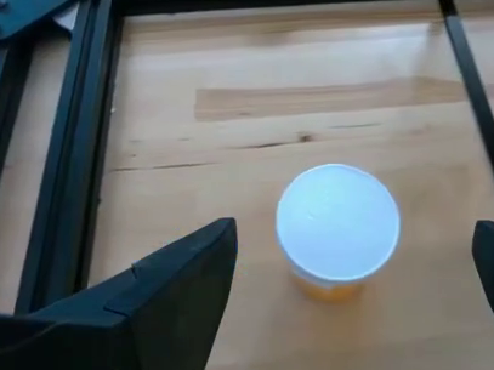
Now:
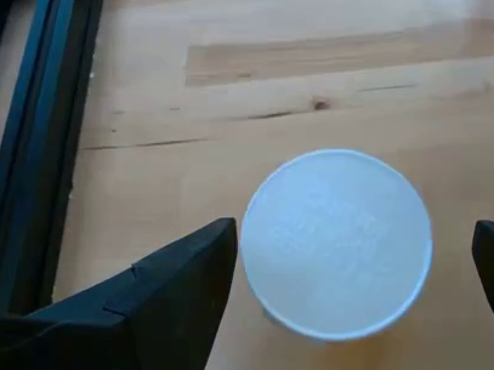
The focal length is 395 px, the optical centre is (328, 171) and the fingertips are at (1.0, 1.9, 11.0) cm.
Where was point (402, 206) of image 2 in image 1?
[383, 206]
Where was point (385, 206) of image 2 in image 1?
[373, 205]
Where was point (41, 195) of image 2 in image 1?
[80, 207]
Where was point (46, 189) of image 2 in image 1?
[81, 203]
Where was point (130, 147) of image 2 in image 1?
[148, 169]
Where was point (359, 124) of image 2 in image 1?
[336, 152]
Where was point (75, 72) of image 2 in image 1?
[101, 107]
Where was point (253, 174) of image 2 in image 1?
[253, 190]
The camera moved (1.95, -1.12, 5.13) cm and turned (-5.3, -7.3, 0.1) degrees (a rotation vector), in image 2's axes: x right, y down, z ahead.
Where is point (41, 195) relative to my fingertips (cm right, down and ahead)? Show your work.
Same point in image 1: (80, 207)
Lens distortion: small
Without the rotation = (80, 207) rotated by (5.3, 7.3, -0.1) degrees = (146, 170)
Disparity in x = 146 - 41 = 105 px
Pixels from centre = 146 - 328 = -182 px
Depth = (focal length * move right - pixels from centre * move ahead) / disparity = (395 * 1.95 - (-182) * 5.13) / 105 = (770.25 - (-933.66)) / 105 = 1703.91 / 105 = 16.2 cm
Right of the camera = (x - centre x) * depth / focal length = (41 - 328) * 16.2 / 395 = -11.8 cm
Down from the camera = (y - centre y) * depth / focal length = (195 - 171) * 16.2 / 395 = 1.0 cm
From the fingertips = (right, down, depth) - fingertips = (-11.8, 1.0, 16.2) - (1.0, 1.9, 11.0) = (-12.8, -0.9, 5.2) cm
Between the fingers? no
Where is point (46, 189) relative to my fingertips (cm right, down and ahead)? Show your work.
Same point in image 1: (81, 203)
Lens distortion: small
Without the rotation = (81, 203) rotated by (5.3, 7.3, -0.1) degrees = (147, 166)
Disparity in x = 147 - 46 = 101 px
Pixels from centre = 147 - 328 = -181 px
Depth = (focal length * move right - pixels from centre * move ahead) / disparity = (395 * 1.95 - (-181) * 5.13) / 101 = (770.25 - (-928.53)) / 101 = 1698.78 / 101 = 16.8 cm
Right of the camera ≈ -12.2 cm
Down from the camera ≈ 0.8 cm
From the fingertips = (right, down, depth) - fingertips = (-12.2, 0.8, 16.8) - (1.0, 1.9, 11.0) = (-13.2, -1.1, 5.8) cm
Between the fingers? no
